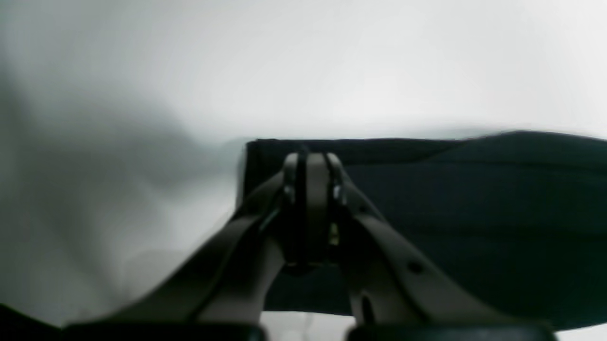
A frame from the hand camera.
The spot at x=113, y=61 sits 0.24 m from the camera.
The flat cloth at x=473, y=213 is at a depth of 0.19 m.
The real-world distance between the flat cloth at x=473, y=213 and the spot at x=102, y=149 is approximately 0.31 m.
